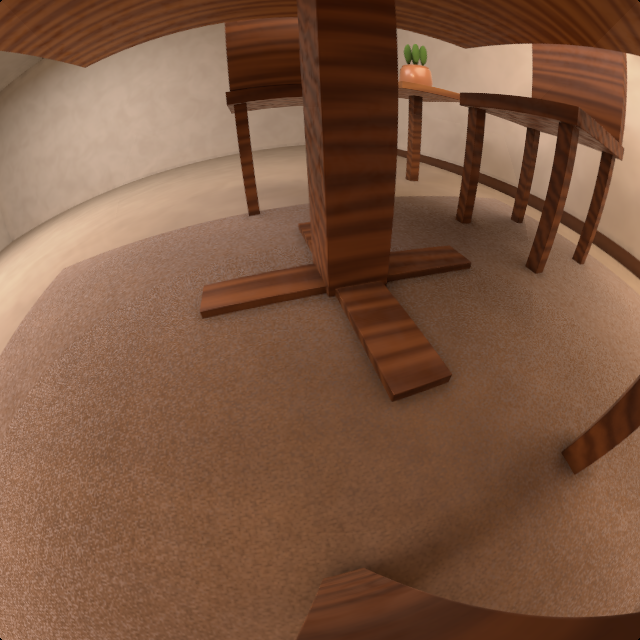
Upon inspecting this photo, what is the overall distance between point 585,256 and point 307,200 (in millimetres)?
1188

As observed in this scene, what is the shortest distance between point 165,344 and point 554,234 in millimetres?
988

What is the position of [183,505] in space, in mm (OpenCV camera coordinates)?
(-165, 225, 246)

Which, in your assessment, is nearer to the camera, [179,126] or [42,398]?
[42,398]

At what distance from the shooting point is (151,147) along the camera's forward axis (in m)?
3.224

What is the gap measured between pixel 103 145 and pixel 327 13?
5.132 meters

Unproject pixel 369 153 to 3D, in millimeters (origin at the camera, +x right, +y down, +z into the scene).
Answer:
(80, -269, 378)

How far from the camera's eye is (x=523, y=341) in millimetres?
421

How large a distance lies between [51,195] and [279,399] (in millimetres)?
6043

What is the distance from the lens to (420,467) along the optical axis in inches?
11.04

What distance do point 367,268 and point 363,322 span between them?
5.03 inches

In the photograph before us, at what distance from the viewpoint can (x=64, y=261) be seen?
37.63 inches

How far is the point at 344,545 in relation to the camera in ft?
0.714

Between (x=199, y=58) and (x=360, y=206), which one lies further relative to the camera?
(x=199, y=58)

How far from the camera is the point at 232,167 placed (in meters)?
2.332

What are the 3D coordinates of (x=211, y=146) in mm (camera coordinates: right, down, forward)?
(-1773, -2836, 3569)

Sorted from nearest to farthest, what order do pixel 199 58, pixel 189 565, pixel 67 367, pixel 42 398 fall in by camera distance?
pixel 189 565, pixel 42 398, pixel 67 367, pixel 199 58

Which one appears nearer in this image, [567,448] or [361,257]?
[567,448]

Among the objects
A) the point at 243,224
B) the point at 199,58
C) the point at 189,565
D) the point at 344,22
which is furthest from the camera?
the point at 199,58

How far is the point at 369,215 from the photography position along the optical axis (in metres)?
0.452

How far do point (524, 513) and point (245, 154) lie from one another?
115.0 cm

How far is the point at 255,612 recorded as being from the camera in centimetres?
15.5

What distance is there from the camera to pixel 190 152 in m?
3.519
